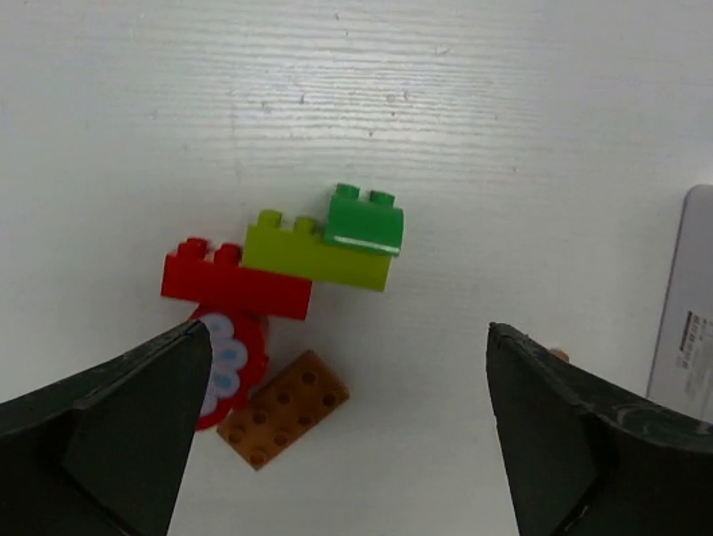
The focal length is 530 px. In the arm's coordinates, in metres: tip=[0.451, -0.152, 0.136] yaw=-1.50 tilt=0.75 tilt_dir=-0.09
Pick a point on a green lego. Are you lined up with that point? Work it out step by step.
Green lego: at (296, 251)
Where the gripper would land if it went straight down: (326, 285)
Gap right in the picture ≈ -0.013 m
Gap up in the picture ≈ 0.015 m
Picture right, in the arm's axes = (cos(yaw), sin(yaw)) = (cos(-1.50), sin(-1.50)) = (0.071, -0.997)
Picture up, in the arm's axes = (-sin(yaw), cos(yaw)) = (0.997, 0.071)
Move = gap right × picture right + gap up × picture up = -0.013 × (0.071, -0.997) + 0.015 × (0.997, 0.071) = (0.014, 0.014) m
New position = tip + move = (0.451, -0.152) + (0.014, 0.014) = (0.465, -0.138) m
Length of the move = √(0.014² + 0.014²) = 0.01980 m
Lined up (within 0.02 m)? 0.01980 < 0.02, so yes
